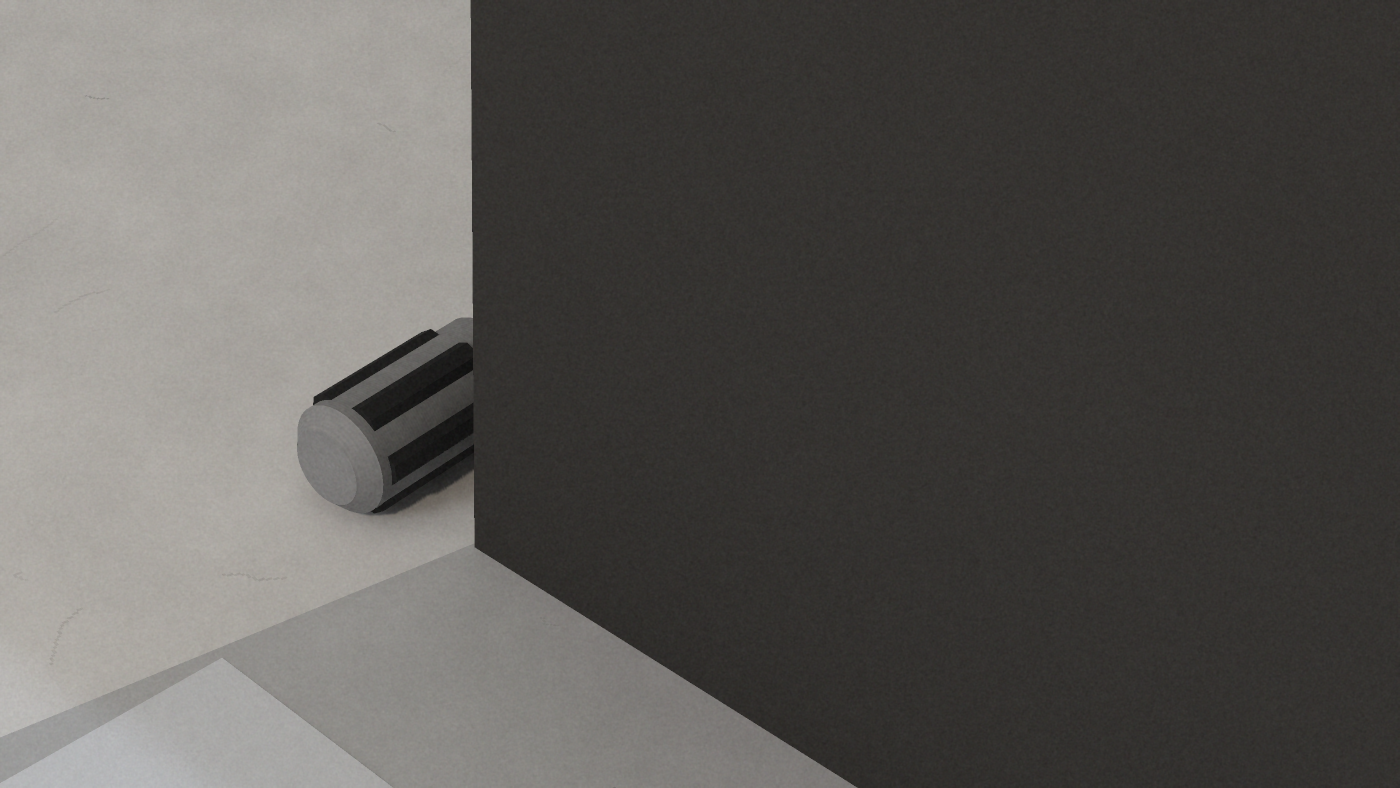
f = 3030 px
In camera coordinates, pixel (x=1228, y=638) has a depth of 38 cm.
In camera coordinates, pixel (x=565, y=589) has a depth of 47 cm.
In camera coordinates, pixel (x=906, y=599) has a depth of 42 cm.
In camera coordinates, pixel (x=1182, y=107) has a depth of 35 cm.
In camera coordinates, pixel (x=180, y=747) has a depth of 44 cm.
